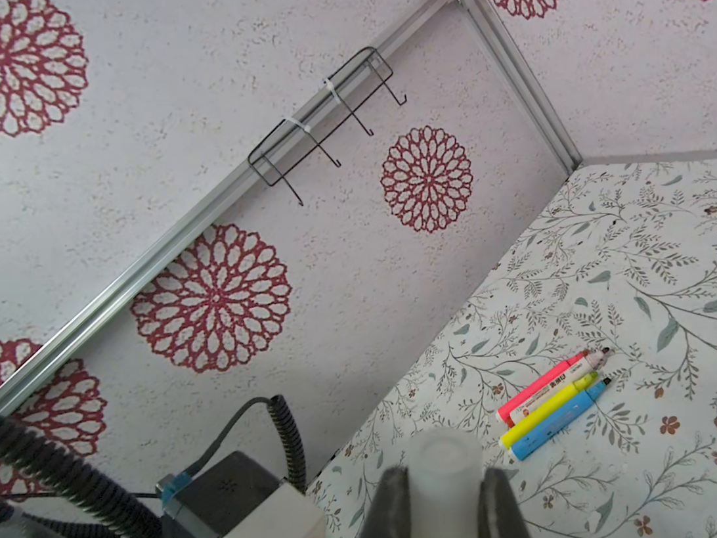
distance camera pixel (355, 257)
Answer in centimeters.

Roughly 74.1 centimeters from the viewpoint.

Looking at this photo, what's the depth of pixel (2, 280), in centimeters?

Around 64.5 centimeters.

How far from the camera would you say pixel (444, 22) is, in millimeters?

Close to 703 millimeters.

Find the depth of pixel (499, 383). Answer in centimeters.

Looks like 52.7 centimeters.

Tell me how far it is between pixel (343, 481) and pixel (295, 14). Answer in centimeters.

~63.0 centimeters

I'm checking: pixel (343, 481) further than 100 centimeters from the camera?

No.

